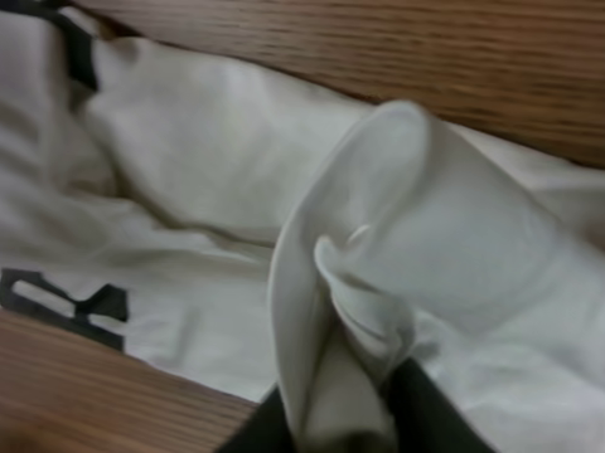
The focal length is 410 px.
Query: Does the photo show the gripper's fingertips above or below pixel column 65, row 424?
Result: Above
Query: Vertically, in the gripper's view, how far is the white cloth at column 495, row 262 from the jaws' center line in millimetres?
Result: 14 millimeters up
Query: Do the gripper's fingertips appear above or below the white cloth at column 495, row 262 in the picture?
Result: Below
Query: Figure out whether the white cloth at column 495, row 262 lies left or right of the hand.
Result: Right
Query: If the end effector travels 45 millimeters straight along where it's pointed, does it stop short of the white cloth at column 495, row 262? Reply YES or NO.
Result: NO
